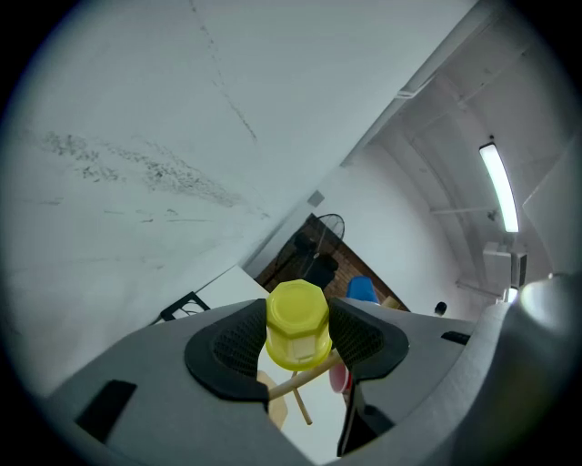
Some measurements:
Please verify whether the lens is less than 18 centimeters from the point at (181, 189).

Yes.

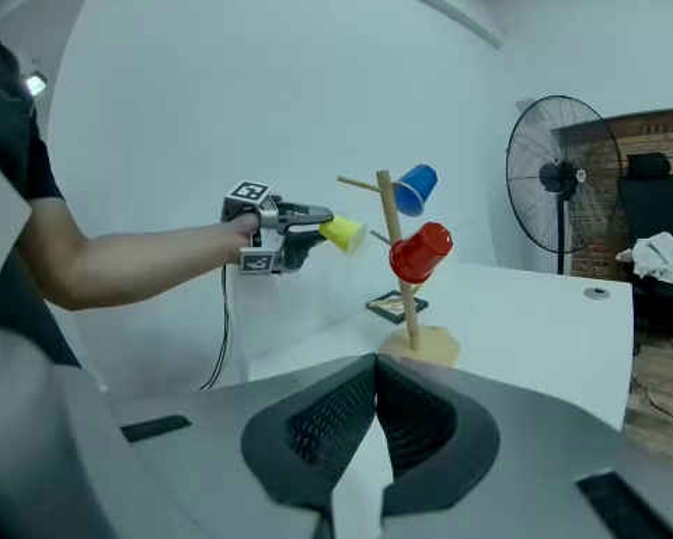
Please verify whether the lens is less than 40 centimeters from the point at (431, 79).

No.

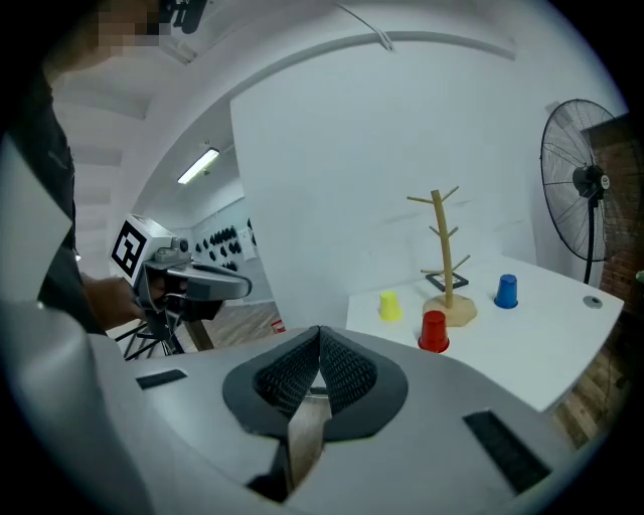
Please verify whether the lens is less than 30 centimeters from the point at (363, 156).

No.

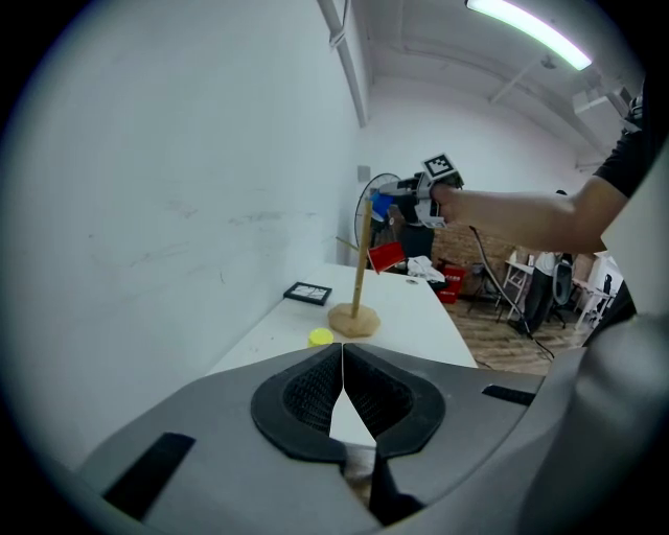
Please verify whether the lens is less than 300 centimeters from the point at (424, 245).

Yes.

